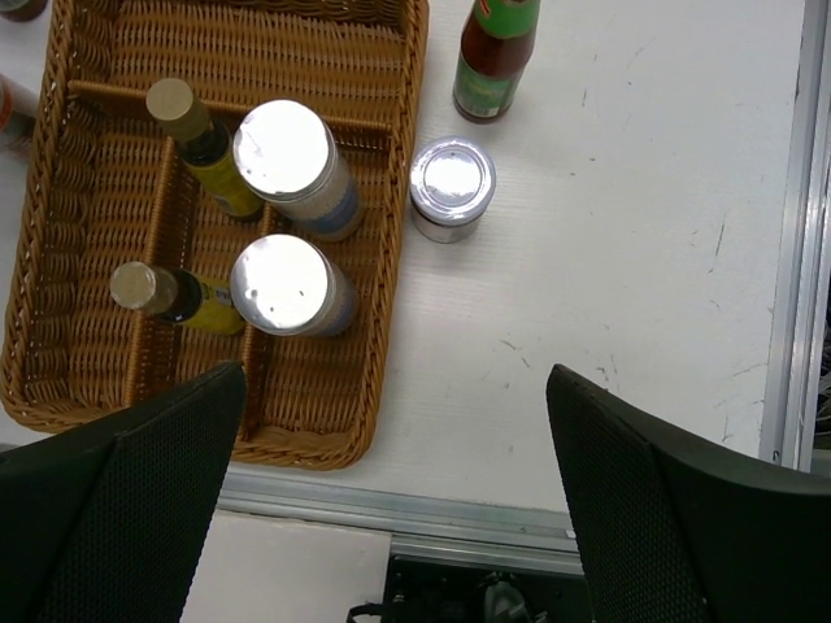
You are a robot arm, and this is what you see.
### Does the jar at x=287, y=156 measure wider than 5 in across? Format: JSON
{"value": false}

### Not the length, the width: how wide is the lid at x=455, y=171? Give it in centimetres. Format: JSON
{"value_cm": 5.9}

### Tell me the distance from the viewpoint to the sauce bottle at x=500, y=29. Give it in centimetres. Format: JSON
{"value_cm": 32.1}

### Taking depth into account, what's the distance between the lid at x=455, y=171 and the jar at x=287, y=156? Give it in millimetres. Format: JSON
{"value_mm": 119}

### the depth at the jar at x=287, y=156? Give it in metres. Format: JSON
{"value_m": 0.295}

